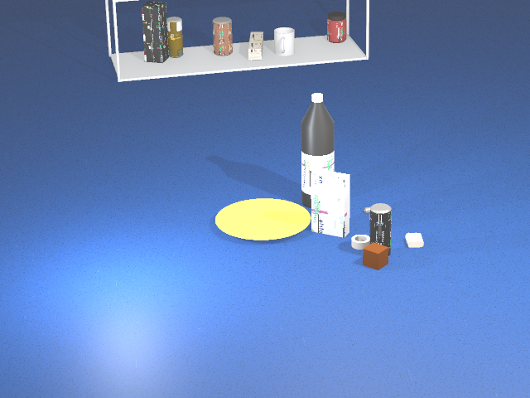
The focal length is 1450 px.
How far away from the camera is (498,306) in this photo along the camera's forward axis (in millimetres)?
3413

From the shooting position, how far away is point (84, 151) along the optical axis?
4305mm

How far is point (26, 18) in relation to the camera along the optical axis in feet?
17.964

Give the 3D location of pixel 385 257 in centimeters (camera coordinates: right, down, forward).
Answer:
(29.9, 14.5, 359.8)

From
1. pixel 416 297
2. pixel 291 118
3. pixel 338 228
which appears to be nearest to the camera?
pixel 416 297

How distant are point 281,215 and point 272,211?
0.105ft

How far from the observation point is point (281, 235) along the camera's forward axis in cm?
374.9

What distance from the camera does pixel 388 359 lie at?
3.207 meters

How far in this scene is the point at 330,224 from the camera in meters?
3.754

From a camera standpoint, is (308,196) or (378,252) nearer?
(378,252)

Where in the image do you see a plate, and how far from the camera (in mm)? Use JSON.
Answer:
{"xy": [262, 219], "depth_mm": 3854}

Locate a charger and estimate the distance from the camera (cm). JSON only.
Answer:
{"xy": [414, 240], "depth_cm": 369.2}

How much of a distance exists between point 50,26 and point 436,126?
167.5 centimetres

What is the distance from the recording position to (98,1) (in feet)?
18.563

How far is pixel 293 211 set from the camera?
3.875m

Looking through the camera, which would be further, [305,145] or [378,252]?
[305,145]

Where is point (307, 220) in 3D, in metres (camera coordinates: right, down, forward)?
(0.112, 0.058, 3.810)

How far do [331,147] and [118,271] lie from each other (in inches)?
26.67

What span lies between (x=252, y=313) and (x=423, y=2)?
2468 millimetres
